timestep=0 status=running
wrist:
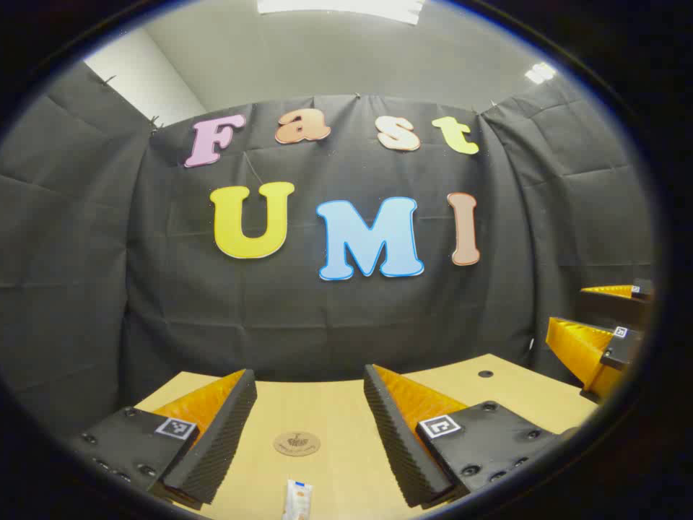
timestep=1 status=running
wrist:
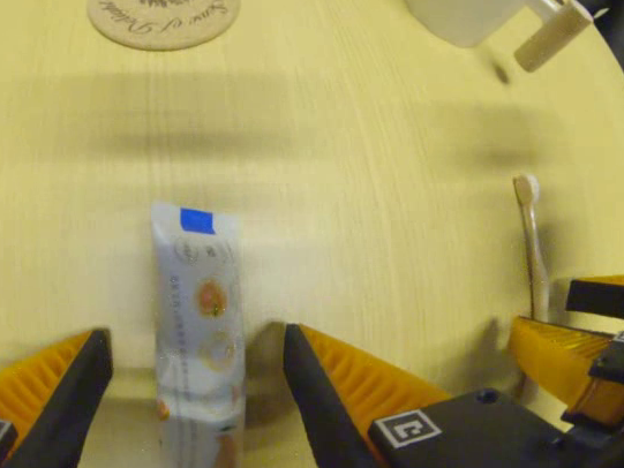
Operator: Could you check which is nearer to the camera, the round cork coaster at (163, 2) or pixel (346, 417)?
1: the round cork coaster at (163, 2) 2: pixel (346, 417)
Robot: 2
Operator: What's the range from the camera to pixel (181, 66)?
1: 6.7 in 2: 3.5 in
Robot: 1
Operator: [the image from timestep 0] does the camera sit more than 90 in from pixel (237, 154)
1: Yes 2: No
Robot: 2
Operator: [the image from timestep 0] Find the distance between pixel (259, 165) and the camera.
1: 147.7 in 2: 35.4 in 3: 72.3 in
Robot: 2
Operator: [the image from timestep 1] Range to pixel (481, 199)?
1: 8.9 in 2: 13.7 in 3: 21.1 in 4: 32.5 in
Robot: 1
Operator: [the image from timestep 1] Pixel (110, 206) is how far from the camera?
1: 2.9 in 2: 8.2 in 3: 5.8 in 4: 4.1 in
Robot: 3
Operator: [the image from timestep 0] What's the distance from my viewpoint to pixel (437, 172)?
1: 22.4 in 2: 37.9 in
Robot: 2
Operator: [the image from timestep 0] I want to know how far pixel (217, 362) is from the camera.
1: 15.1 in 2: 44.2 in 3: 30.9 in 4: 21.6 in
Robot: 3
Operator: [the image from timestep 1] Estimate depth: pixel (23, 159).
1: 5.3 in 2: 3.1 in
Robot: 1
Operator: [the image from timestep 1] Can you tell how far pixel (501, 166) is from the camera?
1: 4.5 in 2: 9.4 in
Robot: 2
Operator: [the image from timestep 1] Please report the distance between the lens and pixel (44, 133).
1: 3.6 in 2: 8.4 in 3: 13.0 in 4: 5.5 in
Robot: 4
